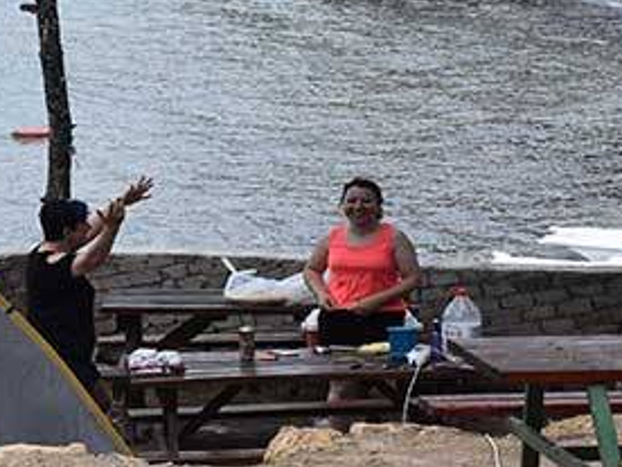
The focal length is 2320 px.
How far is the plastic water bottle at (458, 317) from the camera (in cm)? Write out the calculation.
Endpoints: (463, 286), (445, 349)
Actual size ≈ 31.7 cm
Size in pixels = √((463 - 445)² + (349 - 286)²) = 66 px
Distance from the camera = focal length · actual size / size in pixels = 2320 · 31.7 / 66 = 1114.3 cm
